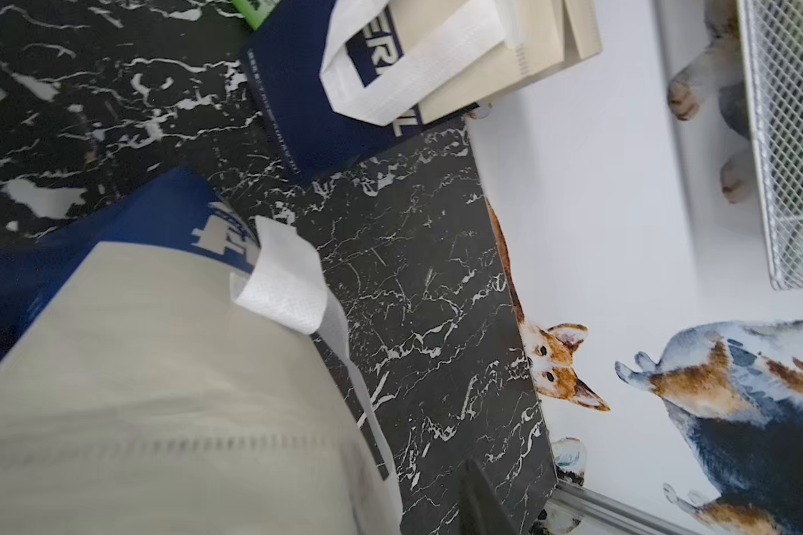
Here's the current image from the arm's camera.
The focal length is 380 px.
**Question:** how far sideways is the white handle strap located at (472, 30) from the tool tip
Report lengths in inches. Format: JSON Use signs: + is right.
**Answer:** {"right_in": 1.3}

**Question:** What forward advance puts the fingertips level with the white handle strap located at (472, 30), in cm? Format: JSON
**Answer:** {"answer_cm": 17.4}

